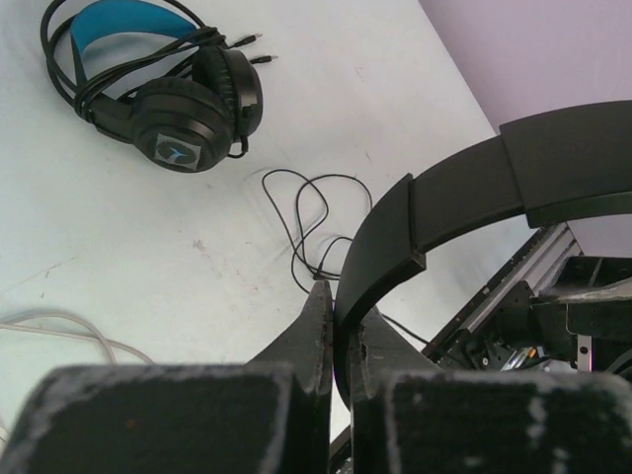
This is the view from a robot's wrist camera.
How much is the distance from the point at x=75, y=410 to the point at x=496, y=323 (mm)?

673 mm.

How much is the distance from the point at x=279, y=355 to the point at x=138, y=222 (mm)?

409 mm.

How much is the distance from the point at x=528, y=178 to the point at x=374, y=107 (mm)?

624 mm.

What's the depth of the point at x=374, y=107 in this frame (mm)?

658 mm.

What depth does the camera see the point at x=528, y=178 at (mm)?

68 mm.

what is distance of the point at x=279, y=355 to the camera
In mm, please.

83 mm.

